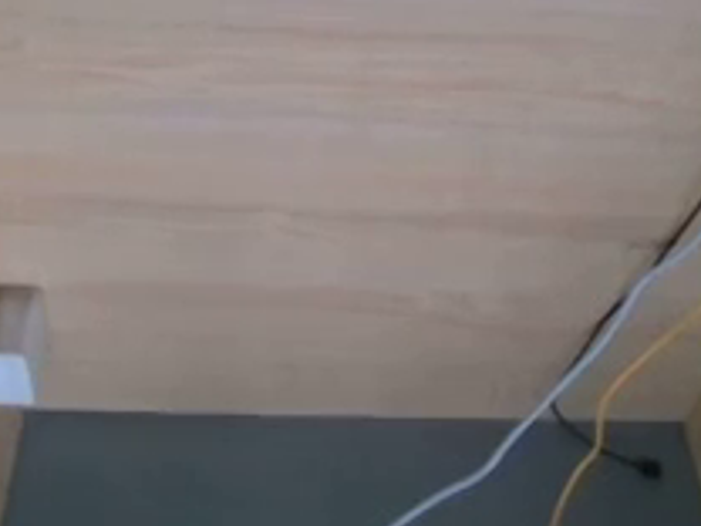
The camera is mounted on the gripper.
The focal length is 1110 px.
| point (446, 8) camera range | 0.779 m |
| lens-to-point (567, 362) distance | 1.118 m |
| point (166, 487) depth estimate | 1.075 m |
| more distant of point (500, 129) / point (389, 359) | point (389, 359) |
